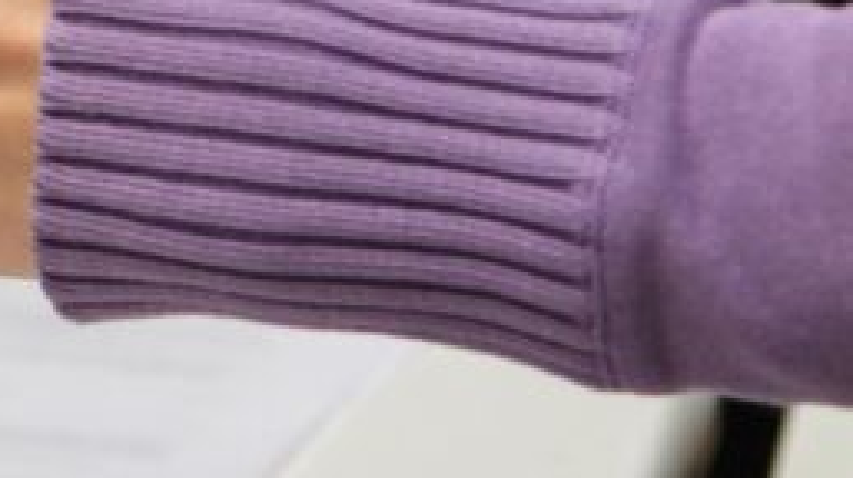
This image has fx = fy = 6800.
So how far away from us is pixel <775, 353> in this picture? approximately 4.0 feet
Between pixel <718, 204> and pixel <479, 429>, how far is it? approximately 1.6 feet
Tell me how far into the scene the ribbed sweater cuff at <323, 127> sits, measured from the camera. approximately 4.1 feet
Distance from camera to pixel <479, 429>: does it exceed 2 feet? yes
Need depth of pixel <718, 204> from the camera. approximately 4.0 feet
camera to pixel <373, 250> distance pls approximately 4.1 feet
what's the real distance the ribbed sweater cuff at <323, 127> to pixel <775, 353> approximately 0.3 feet
